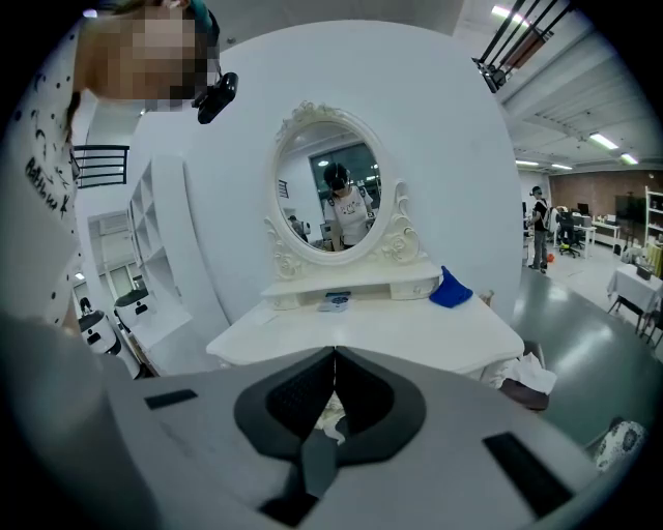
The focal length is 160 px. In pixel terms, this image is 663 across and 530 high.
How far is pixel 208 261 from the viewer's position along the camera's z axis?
94.3 centimetres

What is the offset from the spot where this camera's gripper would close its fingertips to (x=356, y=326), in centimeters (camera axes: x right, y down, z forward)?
(8.0, 12.4, 35.9)

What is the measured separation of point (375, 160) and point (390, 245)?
340 millimetres

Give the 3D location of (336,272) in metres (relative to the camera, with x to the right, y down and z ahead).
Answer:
(0.013, 0.014, 0.677)

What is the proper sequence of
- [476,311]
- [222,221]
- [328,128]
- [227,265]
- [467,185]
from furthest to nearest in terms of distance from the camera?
[227,265] → [222,221] → [328,128] → [467,185] → [476,311]

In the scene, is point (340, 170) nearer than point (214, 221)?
Yes

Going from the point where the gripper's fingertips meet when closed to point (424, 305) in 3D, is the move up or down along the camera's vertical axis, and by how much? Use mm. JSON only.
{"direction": "down", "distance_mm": 67}

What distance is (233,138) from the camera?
62.5cm

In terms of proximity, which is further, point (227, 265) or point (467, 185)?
point (227, 265)

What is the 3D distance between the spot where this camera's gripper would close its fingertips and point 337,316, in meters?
0.450

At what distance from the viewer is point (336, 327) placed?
484 millimetres

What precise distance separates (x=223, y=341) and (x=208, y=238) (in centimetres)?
73.4

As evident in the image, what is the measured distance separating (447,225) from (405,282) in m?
0.298

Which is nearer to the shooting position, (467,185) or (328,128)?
(467,185)

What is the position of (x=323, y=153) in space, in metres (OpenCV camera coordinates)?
(-0.040, -0.487, 0.569)

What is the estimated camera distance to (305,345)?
1.418 feet

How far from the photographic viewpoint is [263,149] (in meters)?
0.608

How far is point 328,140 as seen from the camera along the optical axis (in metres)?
0.541

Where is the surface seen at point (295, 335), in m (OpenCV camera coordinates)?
(-0.123, 0.218, 0.484)

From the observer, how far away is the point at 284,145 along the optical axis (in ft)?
1.849

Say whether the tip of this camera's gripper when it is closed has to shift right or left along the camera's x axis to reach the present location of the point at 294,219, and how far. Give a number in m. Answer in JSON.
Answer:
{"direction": "left", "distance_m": 0.170}

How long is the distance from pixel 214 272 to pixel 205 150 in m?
0.832

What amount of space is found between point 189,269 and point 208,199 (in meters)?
0.485

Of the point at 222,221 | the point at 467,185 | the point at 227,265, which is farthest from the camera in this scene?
the point at 227,265

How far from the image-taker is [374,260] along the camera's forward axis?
0.628m

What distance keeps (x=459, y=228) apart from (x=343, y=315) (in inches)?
22.46

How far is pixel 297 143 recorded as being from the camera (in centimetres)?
56.7
